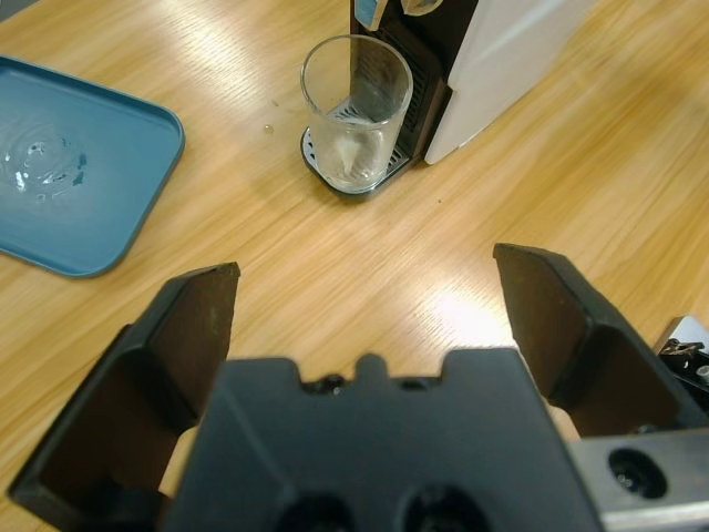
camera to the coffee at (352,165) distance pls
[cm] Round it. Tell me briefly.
The coffee at (352,165) sits about 25 cm away.

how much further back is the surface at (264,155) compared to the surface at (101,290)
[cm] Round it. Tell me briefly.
4 cm.

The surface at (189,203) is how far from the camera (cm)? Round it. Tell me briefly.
Its depth is about 30 cm.

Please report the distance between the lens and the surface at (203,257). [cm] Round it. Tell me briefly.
Close to 29 cm.

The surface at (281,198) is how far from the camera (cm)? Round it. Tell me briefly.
Approximately 31 cm.

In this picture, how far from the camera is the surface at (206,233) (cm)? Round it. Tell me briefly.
The surface at (206,233) sits about 29 cm away.

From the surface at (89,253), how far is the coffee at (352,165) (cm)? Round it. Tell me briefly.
approx 23 cm

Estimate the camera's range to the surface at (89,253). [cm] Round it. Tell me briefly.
The surface at (89,253) sits about 27 cm away.

